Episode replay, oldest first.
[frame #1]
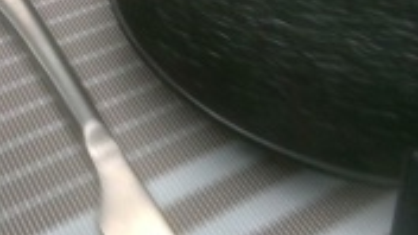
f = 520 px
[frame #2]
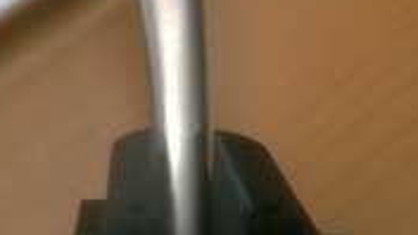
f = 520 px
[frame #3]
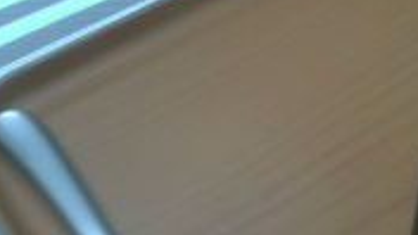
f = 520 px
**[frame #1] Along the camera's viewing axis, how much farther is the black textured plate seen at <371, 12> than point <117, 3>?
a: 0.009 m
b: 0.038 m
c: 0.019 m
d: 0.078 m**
b: 0.038 m

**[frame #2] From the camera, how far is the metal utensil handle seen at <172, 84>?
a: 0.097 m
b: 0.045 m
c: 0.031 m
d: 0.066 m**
a: 0.097 m

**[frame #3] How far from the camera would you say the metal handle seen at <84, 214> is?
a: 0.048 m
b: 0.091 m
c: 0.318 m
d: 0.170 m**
d: 0.170 m

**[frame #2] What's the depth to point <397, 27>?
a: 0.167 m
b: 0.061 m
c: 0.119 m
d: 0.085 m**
a: 0.167 m

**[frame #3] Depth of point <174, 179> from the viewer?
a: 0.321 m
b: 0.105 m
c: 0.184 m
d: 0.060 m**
c: 0.184 m

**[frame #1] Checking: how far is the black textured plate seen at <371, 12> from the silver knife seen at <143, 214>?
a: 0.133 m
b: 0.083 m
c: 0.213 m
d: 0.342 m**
a: 0.133 m

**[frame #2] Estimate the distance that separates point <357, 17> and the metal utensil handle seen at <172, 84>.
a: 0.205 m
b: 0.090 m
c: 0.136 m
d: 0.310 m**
b: 0.090 m

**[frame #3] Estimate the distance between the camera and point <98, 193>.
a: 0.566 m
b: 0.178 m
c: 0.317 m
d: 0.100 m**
b: 0.178 m

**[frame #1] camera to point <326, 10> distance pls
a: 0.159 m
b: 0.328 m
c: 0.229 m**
c: 0.229 m

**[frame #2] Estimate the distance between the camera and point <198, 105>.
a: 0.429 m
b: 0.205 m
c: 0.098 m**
c: 0.098 m

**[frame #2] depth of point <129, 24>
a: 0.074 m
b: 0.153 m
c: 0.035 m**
b: 0.153 m

